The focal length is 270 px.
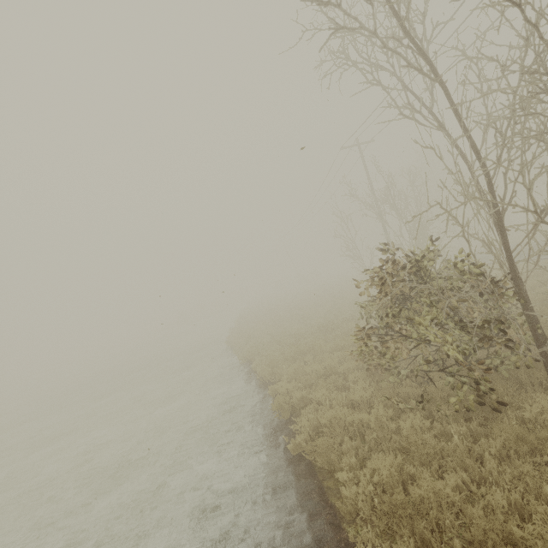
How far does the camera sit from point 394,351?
6.03m

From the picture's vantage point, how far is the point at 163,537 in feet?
17.8

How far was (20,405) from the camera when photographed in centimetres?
2342

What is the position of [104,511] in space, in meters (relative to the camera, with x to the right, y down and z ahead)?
(-4.27, 5.98, 6.89)

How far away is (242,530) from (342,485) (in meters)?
1.93

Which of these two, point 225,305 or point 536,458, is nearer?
point 536,458

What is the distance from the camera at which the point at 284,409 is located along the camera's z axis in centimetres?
771

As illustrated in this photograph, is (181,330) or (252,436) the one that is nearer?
(252,436)

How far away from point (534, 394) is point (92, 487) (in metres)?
11.5

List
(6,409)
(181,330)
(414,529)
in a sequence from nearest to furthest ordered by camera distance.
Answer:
(414,529) < (6,409) < (181,330)

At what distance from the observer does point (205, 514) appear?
5535mm

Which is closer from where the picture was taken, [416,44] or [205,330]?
[416,44]

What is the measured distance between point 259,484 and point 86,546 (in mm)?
4073

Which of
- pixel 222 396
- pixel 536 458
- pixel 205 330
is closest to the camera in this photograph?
pixel 536 458

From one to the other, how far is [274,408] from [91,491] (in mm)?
5933

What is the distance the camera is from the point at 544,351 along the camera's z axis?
17.3ft

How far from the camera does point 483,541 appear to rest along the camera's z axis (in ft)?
9.92

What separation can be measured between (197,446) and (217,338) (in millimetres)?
18309

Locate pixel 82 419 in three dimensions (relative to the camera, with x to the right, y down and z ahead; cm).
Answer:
(-1013, 773, 1450)

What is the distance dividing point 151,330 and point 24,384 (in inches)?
1289

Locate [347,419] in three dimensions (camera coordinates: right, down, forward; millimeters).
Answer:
(1590, 3170, 5949)

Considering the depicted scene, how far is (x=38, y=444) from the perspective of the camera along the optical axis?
12.9 m
